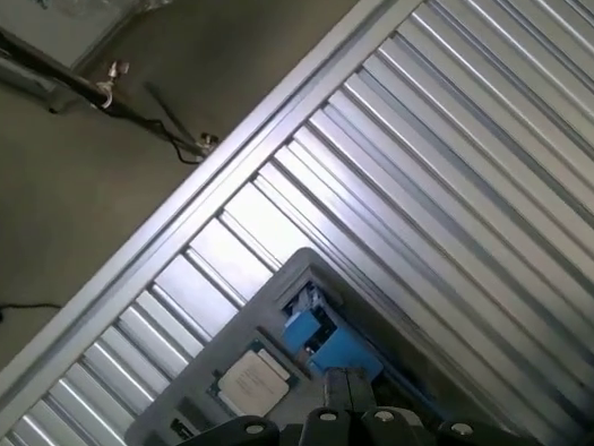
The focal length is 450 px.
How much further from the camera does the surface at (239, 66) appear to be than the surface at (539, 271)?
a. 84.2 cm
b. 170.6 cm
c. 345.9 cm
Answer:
a.
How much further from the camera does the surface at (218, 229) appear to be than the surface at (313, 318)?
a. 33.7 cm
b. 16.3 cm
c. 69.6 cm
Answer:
b.
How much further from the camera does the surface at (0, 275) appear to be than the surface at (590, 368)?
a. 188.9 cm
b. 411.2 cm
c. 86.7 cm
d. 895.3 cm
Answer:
c.
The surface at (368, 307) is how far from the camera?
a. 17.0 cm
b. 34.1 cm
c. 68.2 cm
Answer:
b.
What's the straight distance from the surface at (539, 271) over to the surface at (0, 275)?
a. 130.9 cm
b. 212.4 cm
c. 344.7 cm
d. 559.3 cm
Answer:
a.
